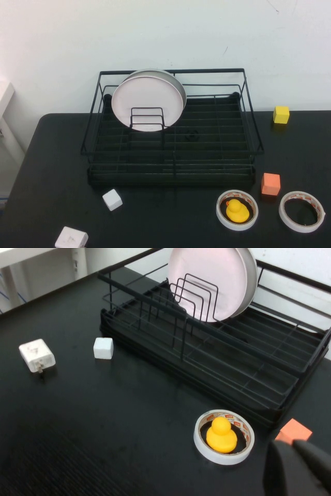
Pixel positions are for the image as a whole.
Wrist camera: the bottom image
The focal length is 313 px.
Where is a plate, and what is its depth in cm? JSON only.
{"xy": [207, 279], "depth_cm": 70.2}
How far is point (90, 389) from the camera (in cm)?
58.0
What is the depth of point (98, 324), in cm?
71.2
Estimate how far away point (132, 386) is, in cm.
59.4
